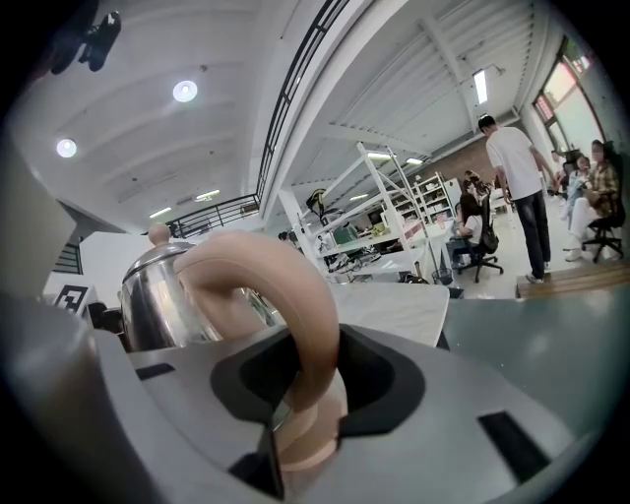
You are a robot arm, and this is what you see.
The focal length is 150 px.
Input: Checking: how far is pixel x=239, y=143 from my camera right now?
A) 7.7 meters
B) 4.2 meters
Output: B)
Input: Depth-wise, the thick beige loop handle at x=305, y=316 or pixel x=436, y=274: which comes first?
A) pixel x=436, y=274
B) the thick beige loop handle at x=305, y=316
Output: B)
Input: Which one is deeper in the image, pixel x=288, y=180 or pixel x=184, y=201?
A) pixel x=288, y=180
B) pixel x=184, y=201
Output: B)
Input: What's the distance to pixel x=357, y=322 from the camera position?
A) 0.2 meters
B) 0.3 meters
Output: B)
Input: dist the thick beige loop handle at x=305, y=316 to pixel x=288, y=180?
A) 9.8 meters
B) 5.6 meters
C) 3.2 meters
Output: C)
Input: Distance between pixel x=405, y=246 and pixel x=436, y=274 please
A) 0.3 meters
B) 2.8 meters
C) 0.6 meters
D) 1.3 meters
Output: C)
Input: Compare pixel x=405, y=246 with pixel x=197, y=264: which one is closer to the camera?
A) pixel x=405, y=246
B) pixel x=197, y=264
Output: B)
